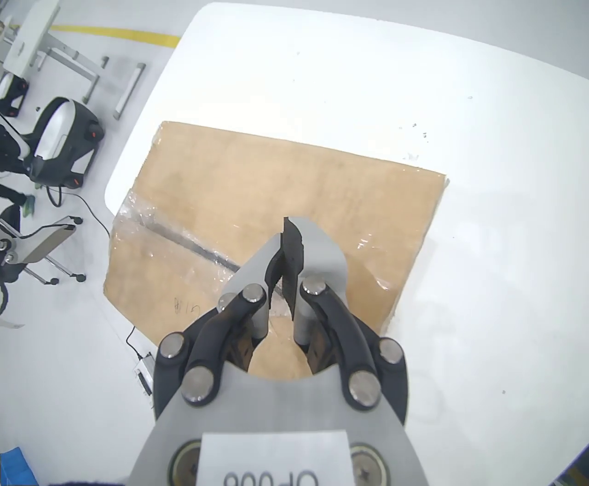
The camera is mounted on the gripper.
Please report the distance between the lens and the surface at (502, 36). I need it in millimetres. 741 millimetres
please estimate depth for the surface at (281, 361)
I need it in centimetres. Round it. 17 centimetres
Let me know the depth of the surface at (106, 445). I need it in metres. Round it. 1.26 metres
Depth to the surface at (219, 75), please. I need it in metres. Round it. 0.46 metres
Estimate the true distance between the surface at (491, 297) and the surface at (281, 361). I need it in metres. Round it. 0.26 metres
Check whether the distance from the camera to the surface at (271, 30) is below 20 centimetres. no
